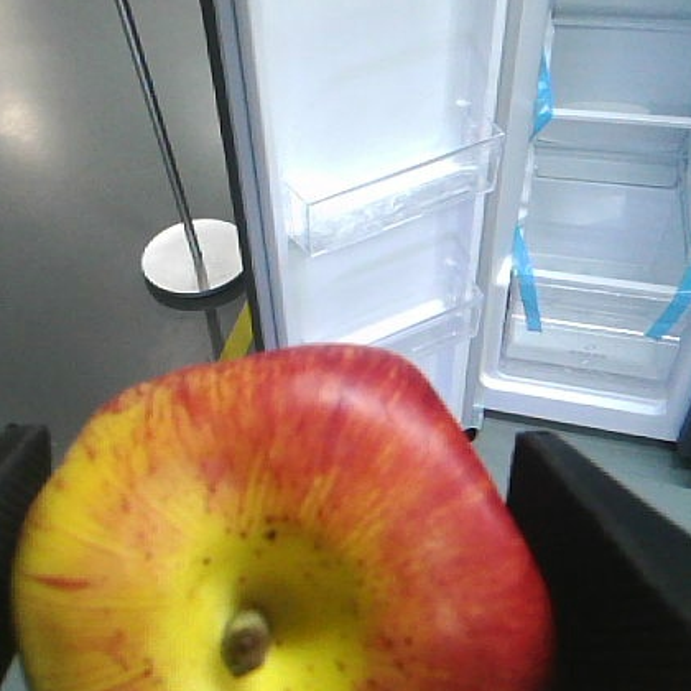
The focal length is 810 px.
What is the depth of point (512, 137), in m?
1.121
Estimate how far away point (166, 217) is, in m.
2.181
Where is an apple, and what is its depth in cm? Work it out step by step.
Location: (275, 527)
Edges: (25, 524), (514, 524)
Apparent size = 514 - 25 = 489 px
Physical size ~ 5.7 cm
Distance = focal length * physical size / apparent size = 810 * 5.7 / 489 = 9.4 cm
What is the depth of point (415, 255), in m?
1.153
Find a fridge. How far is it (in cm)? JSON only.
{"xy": [473, 209], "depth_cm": 110.7}
